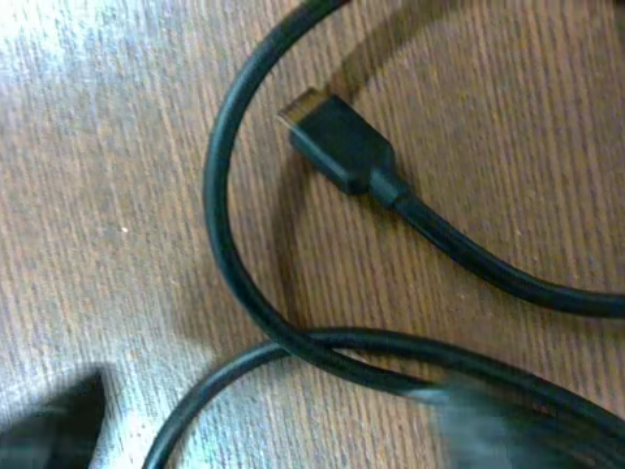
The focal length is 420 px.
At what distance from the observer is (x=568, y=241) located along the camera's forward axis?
109 mm

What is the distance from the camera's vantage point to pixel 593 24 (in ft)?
0.349

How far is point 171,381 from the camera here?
0.114 metres

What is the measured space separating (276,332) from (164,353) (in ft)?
0.111

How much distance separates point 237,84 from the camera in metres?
0.097

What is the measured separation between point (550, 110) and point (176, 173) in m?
0.096

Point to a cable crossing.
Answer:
(296, 344)

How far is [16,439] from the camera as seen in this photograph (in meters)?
0.058

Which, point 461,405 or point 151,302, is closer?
point 461,405

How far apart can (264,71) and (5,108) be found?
77mm

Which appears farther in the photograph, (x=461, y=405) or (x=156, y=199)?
(x=156, y=199)

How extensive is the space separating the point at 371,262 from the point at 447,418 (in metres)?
0.041

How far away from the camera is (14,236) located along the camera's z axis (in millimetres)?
113

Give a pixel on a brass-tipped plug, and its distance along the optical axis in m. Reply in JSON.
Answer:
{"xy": [335, 136], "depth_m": 0.100}

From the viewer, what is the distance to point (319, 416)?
113mm

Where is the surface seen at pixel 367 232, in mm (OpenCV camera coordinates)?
(14, -1, 110)

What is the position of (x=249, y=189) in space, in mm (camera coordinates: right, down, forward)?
(-17, -12, 111)

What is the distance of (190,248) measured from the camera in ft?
0.367
